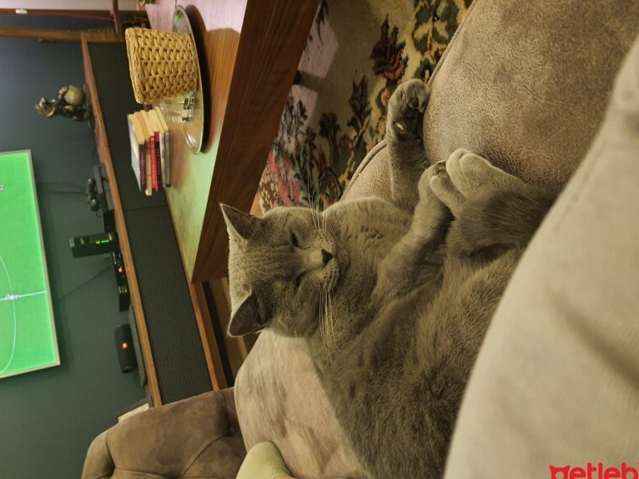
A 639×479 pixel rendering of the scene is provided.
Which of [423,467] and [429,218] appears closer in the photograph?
[423,467]

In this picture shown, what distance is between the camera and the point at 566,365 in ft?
0.97

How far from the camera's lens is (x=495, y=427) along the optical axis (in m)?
0.32

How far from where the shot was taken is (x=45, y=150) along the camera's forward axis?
326 centimetres

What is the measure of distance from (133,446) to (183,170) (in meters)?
1.11

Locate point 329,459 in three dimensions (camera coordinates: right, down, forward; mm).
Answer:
(26, 559, 1100)

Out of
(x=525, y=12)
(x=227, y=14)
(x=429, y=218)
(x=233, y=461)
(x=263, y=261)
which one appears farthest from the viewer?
(x=233, y=461)

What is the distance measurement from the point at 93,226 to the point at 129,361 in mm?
1122

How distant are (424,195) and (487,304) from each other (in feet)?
0.84

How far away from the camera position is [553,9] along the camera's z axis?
1.81ft

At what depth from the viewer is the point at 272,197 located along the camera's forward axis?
91.3 inches

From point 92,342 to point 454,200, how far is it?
2780mm

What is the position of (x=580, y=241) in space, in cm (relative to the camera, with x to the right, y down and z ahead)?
(18, 0, 30)

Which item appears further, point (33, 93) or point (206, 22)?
point (33, 93)

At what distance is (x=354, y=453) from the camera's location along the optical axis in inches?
31.5

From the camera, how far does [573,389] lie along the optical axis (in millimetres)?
291

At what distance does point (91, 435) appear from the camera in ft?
8.47

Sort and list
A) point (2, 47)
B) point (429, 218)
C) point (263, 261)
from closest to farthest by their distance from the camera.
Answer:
point (429, 218), point (263, 261), point (2, 47)

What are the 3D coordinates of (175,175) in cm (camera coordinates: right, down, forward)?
(-67, -30, 202)

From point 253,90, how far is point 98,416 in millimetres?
2356

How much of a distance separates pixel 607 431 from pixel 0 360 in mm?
3125

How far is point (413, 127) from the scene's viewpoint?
893 mm

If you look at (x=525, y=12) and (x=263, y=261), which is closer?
(x=525, y=12)
